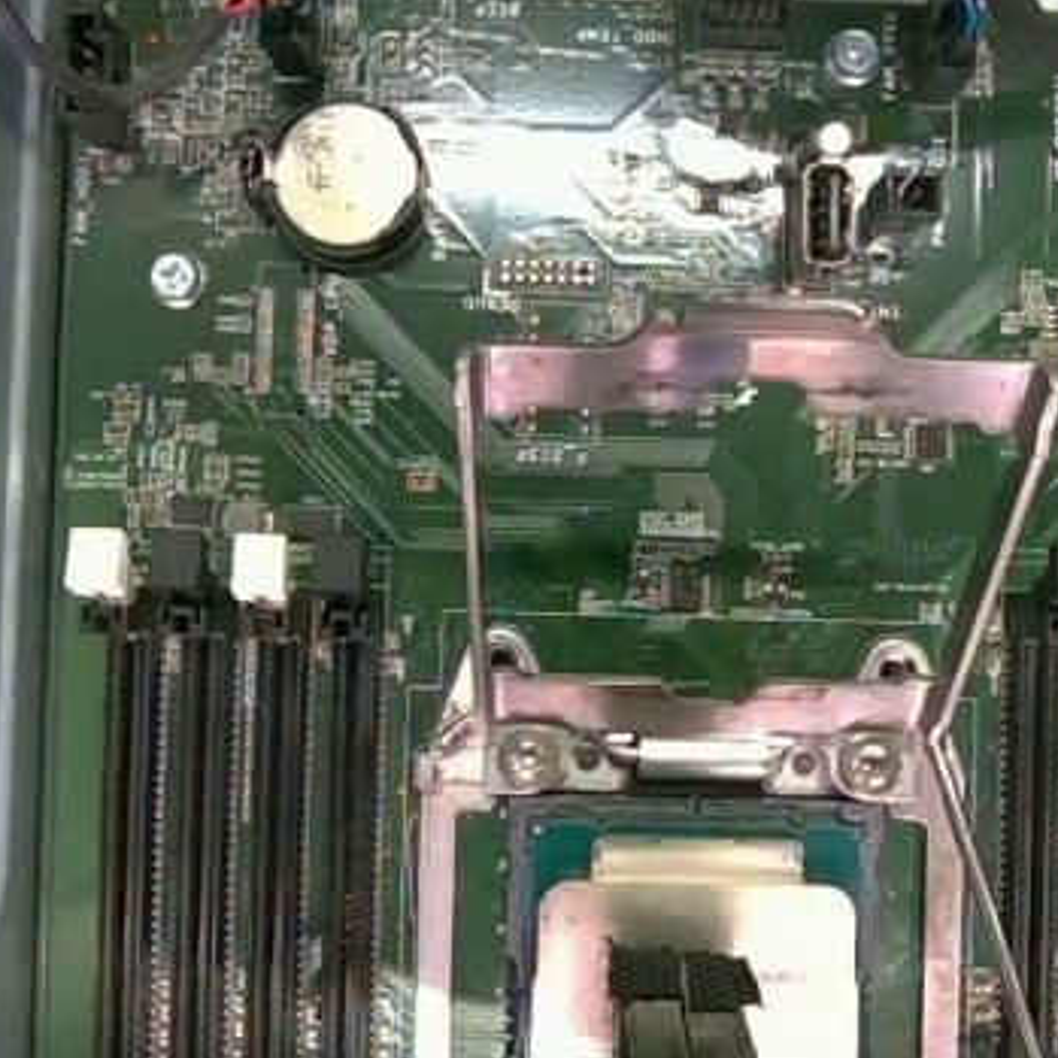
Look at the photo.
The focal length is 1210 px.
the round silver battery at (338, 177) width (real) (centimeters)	2
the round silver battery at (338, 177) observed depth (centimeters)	16
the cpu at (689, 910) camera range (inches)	6
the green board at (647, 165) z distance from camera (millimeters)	172
